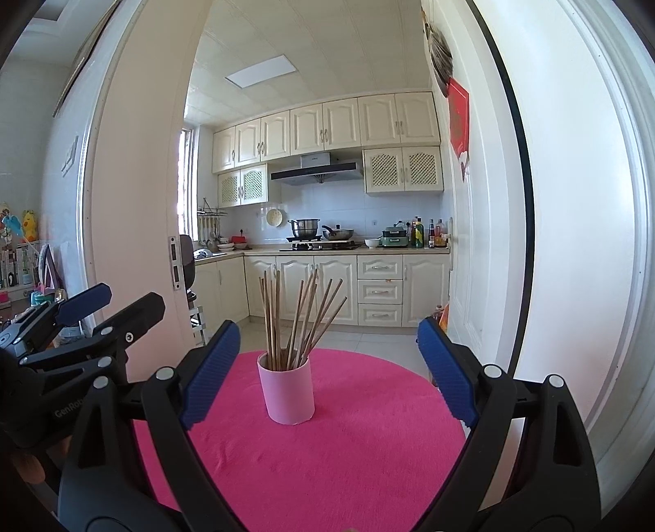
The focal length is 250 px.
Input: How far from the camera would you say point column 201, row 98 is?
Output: 1769 mm
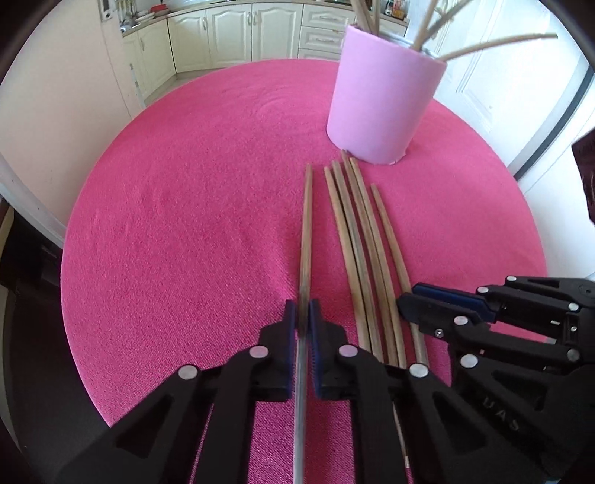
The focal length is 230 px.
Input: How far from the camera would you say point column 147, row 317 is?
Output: 106 mm
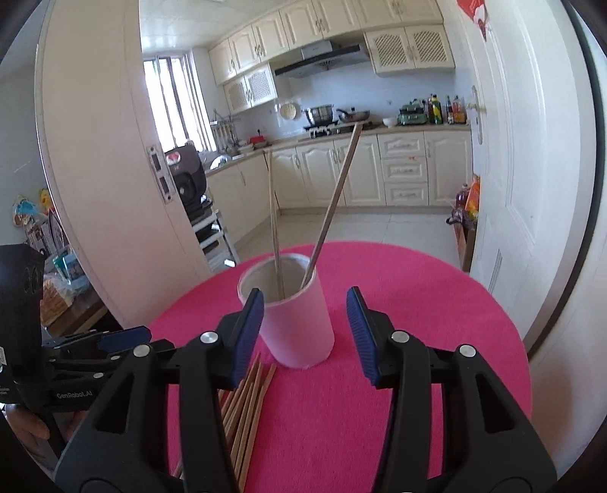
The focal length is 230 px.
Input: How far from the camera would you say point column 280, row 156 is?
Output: 2154 mm
